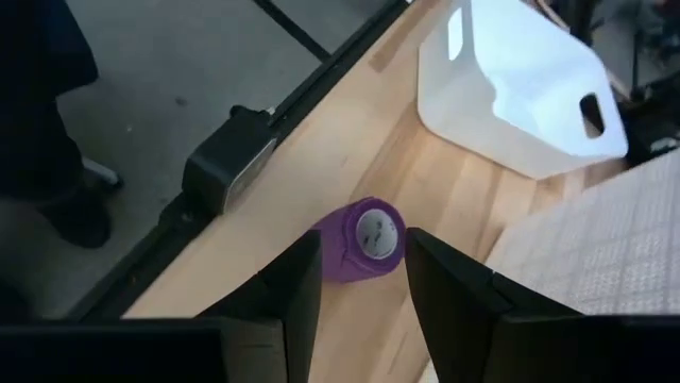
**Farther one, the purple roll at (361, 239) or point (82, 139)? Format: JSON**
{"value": "point (82, 139)"}

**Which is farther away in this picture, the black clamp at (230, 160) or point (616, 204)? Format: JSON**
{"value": "point (616, 204)"}

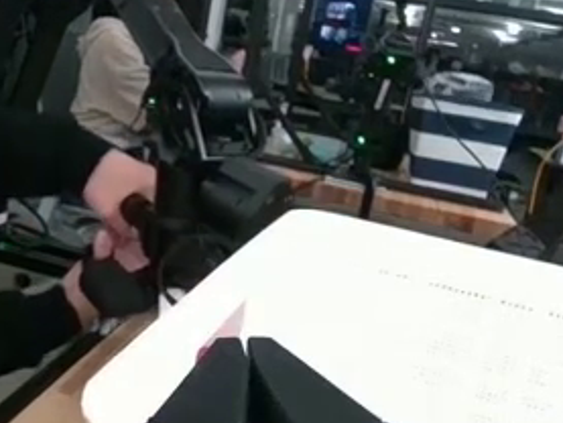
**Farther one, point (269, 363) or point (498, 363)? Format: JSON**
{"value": "point (498, 363)"}

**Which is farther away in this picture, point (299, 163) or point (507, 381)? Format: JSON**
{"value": "point (299, 163)"}

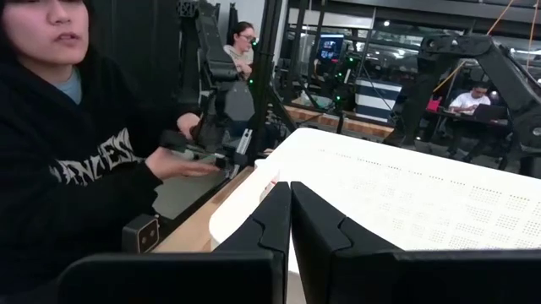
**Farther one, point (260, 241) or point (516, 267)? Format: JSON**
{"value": "point (260, 241)"}

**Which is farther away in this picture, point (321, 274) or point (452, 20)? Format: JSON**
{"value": "point (452, 20)"}

